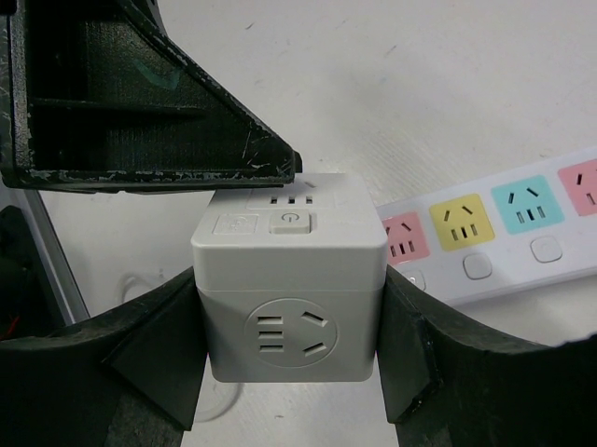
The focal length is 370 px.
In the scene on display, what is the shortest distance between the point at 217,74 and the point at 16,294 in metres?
0.302

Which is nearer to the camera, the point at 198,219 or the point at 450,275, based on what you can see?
the point at 450,275

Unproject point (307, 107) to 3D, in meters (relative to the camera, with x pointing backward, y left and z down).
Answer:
(-0.349, -0.001, -0.109)

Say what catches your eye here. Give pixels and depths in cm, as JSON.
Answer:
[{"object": "white cube plug adapter", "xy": [289, 270], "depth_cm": 10.7}]

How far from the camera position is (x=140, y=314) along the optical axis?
0.289 ft

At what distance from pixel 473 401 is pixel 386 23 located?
37.0cm

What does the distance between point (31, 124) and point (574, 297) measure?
29.8cm

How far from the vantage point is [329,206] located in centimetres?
12.6

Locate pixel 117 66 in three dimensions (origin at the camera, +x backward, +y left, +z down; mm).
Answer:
(-118, 61, -50)

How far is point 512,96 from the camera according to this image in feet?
0.955

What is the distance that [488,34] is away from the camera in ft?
1.032

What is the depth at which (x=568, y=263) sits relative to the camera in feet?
0.714

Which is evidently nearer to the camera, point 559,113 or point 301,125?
point 559,113

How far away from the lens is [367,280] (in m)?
0.109

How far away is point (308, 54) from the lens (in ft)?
1.210

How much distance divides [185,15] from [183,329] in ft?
1.506

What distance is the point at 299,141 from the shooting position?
1.114 ft

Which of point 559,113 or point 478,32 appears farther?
point 478,32
